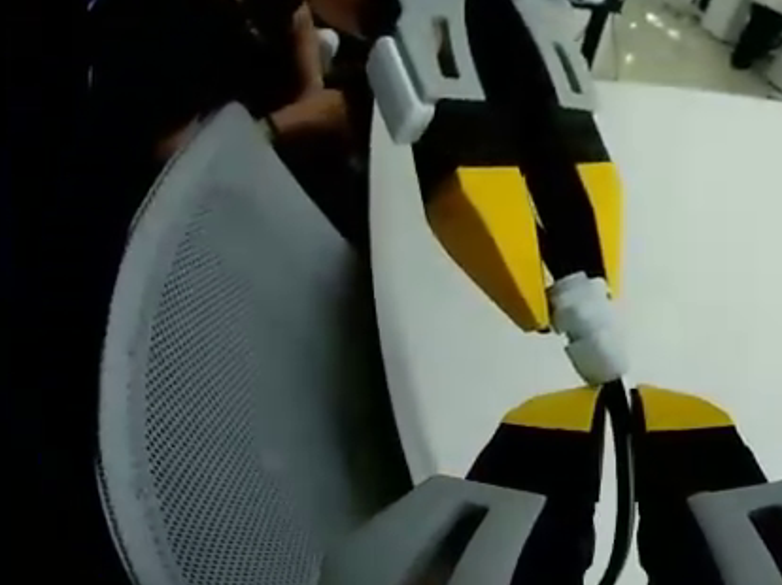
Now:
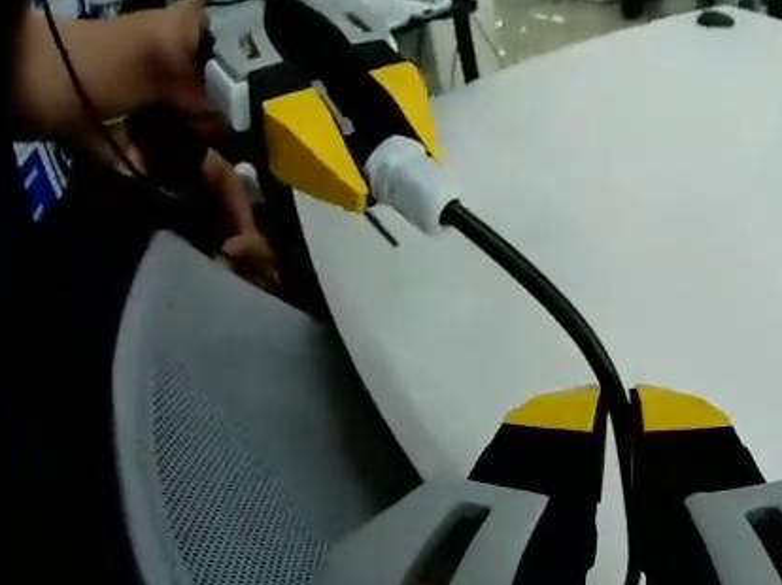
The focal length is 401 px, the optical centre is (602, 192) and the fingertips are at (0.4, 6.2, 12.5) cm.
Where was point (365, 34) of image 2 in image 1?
[574, 95]
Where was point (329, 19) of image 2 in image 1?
[540, 50]
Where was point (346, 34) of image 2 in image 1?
[556, 87]
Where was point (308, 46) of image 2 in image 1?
[513, 83]
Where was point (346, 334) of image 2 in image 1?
[378, 297]
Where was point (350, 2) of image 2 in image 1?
[561, 29]
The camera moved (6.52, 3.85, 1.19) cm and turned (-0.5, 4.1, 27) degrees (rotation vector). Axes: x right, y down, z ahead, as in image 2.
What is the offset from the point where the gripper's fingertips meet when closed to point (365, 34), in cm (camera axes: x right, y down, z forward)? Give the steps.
In image 1: (574, 95)
Lens distortion: too large to triangulate
Depth by eye ~ 14.1 cm
Right of the camera ~ -10.2 cm
Down from the camera ~ -6.8 cm
Offset = (right, down, depth) - fingertips = (-10.2, -6.8, 14.1) - (0.4, 6.2, 12.5) = (-10.6, -13.0, 1.6) cm
Would the fingertips close on that exact spot? no
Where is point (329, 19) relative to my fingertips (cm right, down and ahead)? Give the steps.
In image 1: (540, 50)
Lens distortion: too large to triangulate
Depth by eye ~ 13.5 cm
Right of the camera ~ -12.1 cm
Down from the camera ~ -7.7 cm
Offset = (right, down, depth) - fingertips = (-12.1, -7.7, 13.5) - (0.4, 6.2, 12.5) = (-12.5, -13.9, 1.0) cm
Would the fingertips close on that exact spot? no
